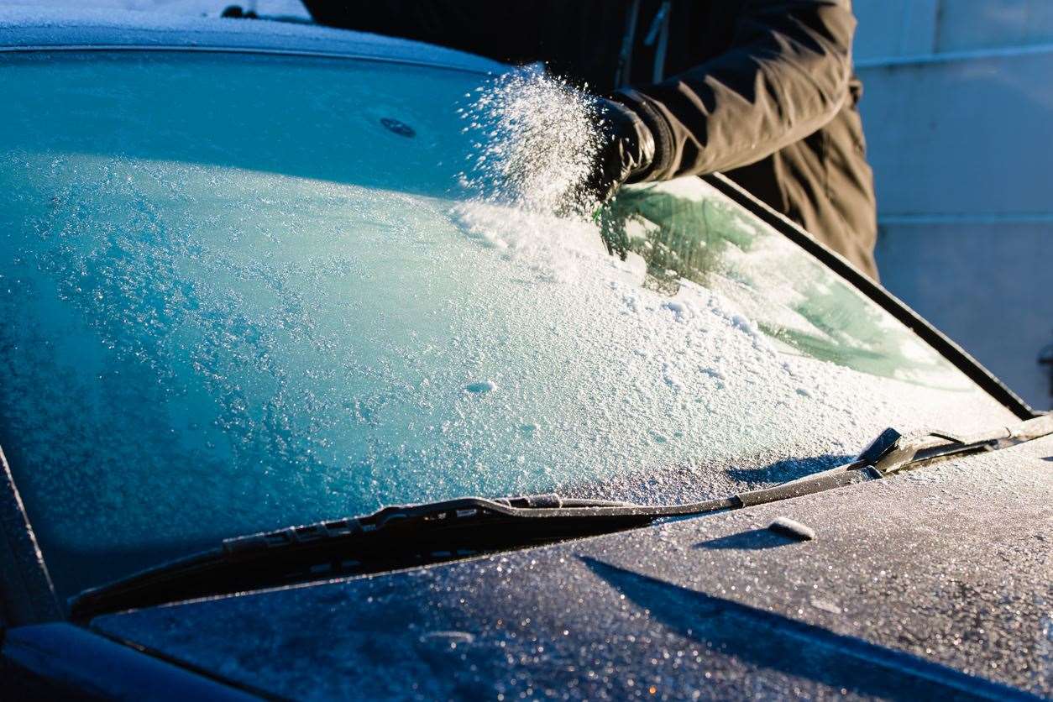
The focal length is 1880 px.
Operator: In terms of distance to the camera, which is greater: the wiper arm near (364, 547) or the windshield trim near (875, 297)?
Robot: The more distant is the windshield trim.
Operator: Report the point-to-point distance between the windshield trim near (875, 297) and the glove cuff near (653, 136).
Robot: ~1.1 feet
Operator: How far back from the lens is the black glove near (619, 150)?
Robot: Depth: 7.0 feet.
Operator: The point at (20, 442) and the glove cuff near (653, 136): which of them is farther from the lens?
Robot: The glove cuff near (653, 136) sits farther back.
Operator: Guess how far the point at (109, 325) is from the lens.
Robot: Roughly 5.3 feet.
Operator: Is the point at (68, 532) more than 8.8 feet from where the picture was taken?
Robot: No
